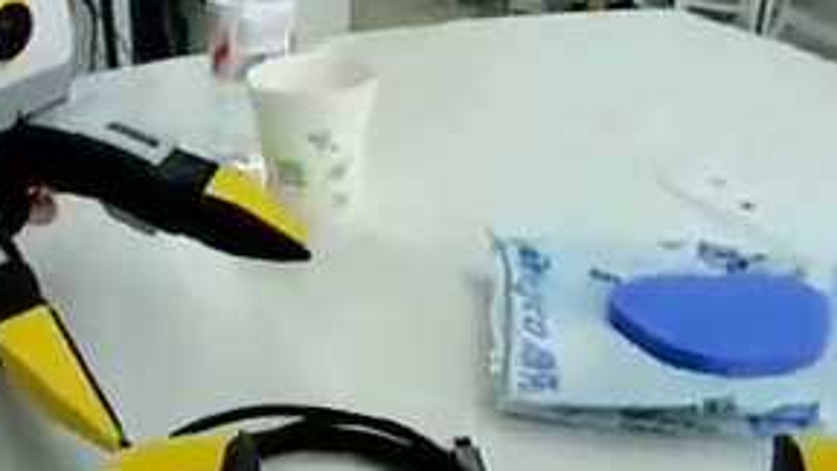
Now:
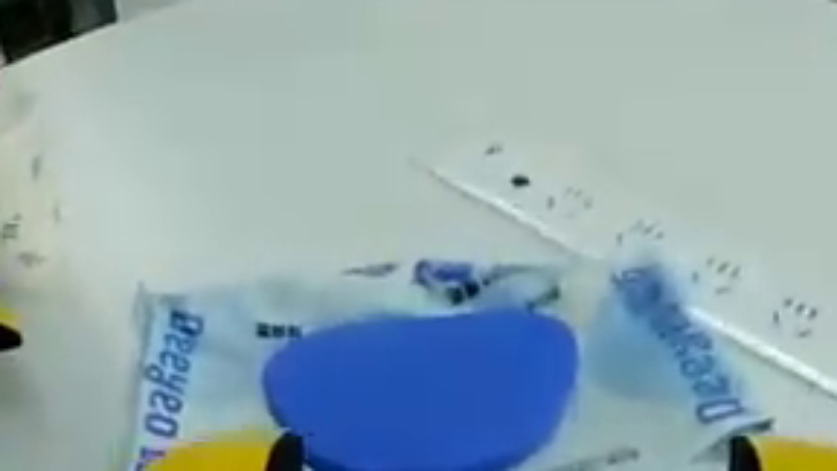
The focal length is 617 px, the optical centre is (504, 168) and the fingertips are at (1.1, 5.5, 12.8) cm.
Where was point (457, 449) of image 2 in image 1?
[767, 352]
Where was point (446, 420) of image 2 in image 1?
[757, 336]
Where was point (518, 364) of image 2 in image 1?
[796, 308]
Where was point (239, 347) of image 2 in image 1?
[579, 283]
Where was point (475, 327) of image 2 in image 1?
[757, 284]
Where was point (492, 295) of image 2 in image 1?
[756, 269]
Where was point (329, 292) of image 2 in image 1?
[638, 254]
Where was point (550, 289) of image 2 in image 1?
[797, 269]
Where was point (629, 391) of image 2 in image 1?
out of view
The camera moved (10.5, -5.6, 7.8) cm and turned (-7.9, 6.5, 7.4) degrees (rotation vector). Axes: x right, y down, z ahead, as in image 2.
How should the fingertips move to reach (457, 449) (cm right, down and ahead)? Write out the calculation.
Same point in image 1: (767, 352)
Lens distortion: too large to triangulate
Estimated depth ~ 17.1 cm
Right of the camera ~ -1.4 cm
Down from the camera ~ 8.4 cm
From the fingertips = (right, down, depth) - fingertips = (-1.4, 8.4, 17.1) - (1.1, 5.5, 12.8) = (-2.5, 2.9, 4.3) cm
Is that point where the fingertips would close? no
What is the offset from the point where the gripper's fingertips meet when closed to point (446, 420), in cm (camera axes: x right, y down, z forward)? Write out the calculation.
Same point in image 1: (757, 336)
Lens distortion: too large to triangulate
Estimated depth ~ 18.1 cm
Right of the camera ~ -1.8 cm
Down from the camera ~ 7.9 cm
From the fingertips = (right, down, depth) - fingertips = (-1.8, 7.9, 18.1) - (1.1, 5.5, 12.8) = (-2.9, 2.4, 5.3) cm
Is that point where the fingertips would close? no
